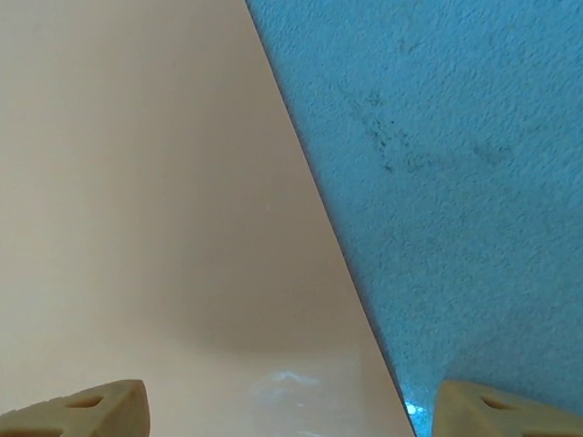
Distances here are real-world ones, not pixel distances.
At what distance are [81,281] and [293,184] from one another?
2.53 inches

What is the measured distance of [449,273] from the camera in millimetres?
85

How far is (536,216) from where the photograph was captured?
0.079m

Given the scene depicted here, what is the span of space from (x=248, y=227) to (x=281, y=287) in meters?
0.014

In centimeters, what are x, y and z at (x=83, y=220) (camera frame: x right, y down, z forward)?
(-5.1, 0.1, 11.3)

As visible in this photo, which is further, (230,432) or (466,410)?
(230,432)

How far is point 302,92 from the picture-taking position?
8.8 centimetres

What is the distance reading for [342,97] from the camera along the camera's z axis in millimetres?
86

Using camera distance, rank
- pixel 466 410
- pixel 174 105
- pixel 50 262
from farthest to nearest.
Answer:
pixel 50 262 > pixel 174 105 > pixel 466 410

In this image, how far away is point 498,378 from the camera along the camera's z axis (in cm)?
8.6

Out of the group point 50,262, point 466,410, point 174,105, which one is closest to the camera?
point 466,410

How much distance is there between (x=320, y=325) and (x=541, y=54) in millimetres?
63

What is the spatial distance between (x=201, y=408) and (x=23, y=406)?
0.064 meters

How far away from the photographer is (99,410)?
7.6 centimetres

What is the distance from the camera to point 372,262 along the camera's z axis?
90 millimetres

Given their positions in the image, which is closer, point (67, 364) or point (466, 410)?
point (466, 410)

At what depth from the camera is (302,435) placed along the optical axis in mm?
103

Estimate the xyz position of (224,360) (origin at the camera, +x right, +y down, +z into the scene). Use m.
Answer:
(-0.016, 0.033, 0.106)

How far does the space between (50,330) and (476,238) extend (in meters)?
0.112

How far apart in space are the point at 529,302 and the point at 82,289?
4.07 inches

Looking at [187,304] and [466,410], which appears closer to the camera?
[466,410]

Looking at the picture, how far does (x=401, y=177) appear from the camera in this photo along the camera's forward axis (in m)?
0.085

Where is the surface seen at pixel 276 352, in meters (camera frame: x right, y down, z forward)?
(-0.003, 0.030, 0.101)
